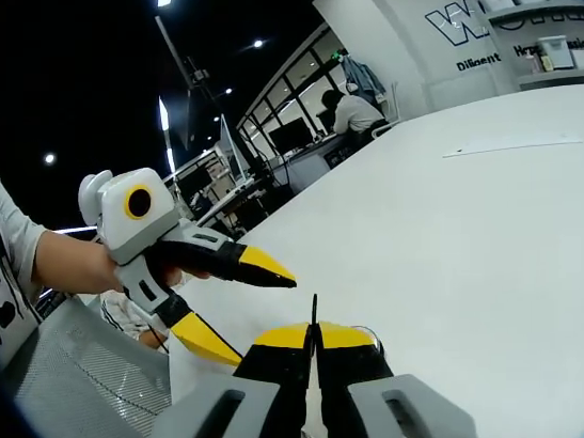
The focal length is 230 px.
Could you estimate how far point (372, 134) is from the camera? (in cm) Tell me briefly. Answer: Point (372, 134) appears at a camera distance of 179.4 centimeters.
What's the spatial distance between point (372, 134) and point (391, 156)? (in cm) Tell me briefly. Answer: The direct distance between point (372, 134) and point (391, 156) works out to 144.2 centimeters.
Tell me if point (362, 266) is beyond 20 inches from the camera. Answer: No.
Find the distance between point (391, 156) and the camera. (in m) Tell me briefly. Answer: Relative to the camera, point (391, 156) sits at a depth of 0.546 meters.
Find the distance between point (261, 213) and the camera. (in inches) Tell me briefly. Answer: The camera is separated from point (261, 213) by 136.3 inches.
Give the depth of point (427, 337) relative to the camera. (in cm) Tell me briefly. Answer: Relative to the camera, point (427, 337) sits at a depth of 11.9 centimeters.
